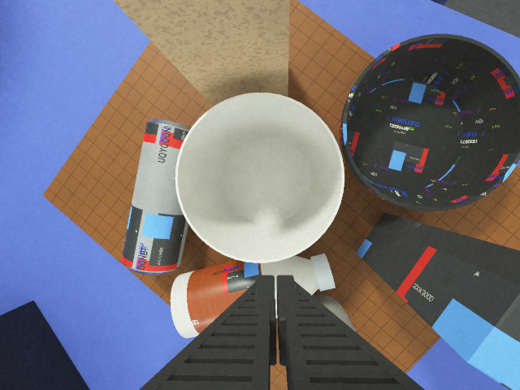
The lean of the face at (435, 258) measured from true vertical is 0 deg.
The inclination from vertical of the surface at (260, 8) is 0 deg.
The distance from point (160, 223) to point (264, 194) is 4 in.
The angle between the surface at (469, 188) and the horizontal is 81 deg.
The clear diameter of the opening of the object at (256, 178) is 4 in.
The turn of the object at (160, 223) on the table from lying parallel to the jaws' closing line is 77 deg.
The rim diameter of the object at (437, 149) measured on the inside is 5 in.
